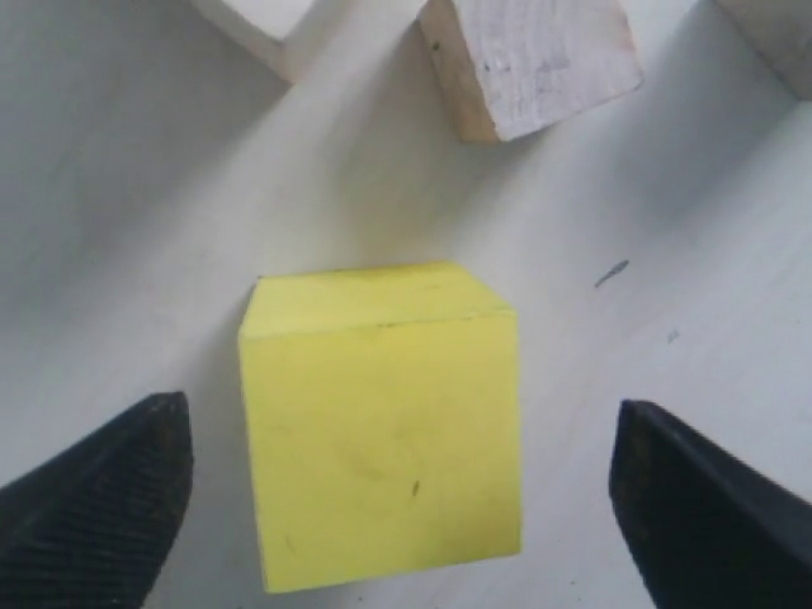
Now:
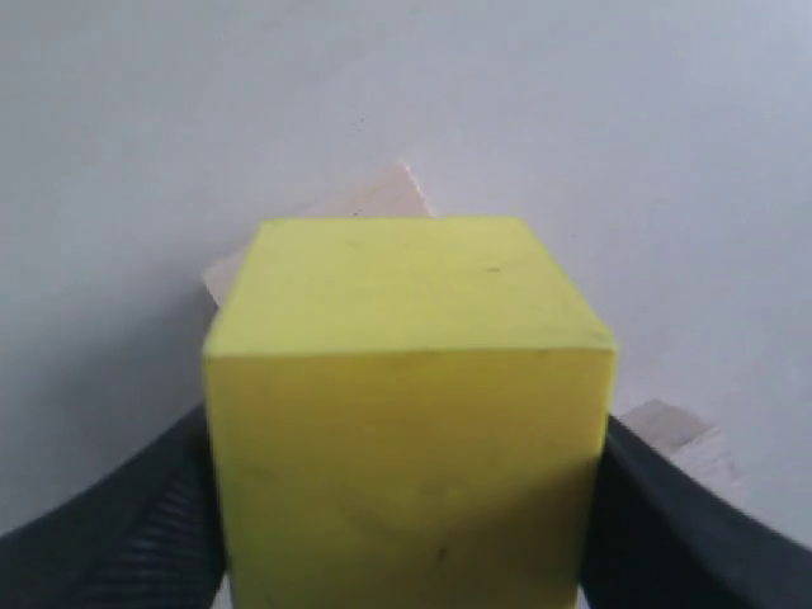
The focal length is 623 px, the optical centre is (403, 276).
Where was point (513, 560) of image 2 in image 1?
moved
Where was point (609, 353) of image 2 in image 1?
moved
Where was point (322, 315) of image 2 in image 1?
moved
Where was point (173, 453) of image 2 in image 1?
on the gripper
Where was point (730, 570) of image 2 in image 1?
on the gripper
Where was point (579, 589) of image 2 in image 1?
on the gripper
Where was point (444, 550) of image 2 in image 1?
moved
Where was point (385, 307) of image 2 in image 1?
moved
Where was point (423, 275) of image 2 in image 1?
moved
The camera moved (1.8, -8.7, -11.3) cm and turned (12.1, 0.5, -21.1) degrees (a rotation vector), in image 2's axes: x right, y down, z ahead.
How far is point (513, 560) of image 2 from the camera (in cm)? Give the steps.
Same point in image 1: it moved, so can't triangulate
Depth by eye ~ 9.6 cm
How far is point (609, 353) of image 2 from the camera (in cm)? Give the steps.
Same point in image 1: it moved, so can't triangulate
Depth by eye ~ 8.2 cm
